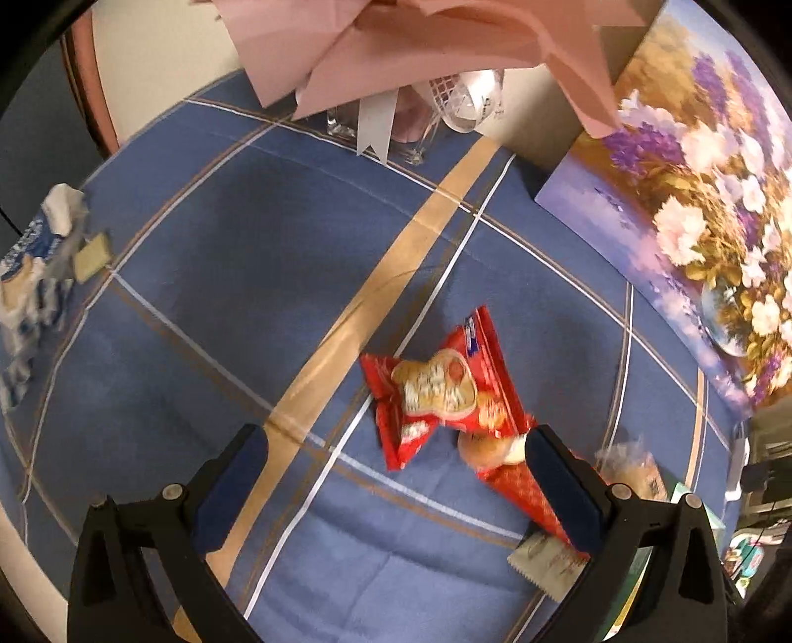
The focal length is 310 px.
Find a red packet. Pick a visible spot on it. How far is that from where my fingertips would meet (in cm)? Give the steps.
Where the fingertips would meet: at (394, 418), depth ≈ 13.1 cm
Red packet: at (463, 389), depth ≈ 14.9 cm
Forward = object depth - fingertip depth = 14.9 - 13.1 = 1.8 cm
Right of the fingertips ≈ 3.5 cm
Down from the fingertips ≈ -1.0 cm
Total distance = √(forward² + right² + down²) = √(1.8² + 3.5² + (-1.0)²) = 4.1 cm
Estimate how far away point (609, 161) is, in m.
0.202
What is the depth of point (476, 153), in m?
0.290
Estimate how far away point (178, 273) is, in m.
0.183
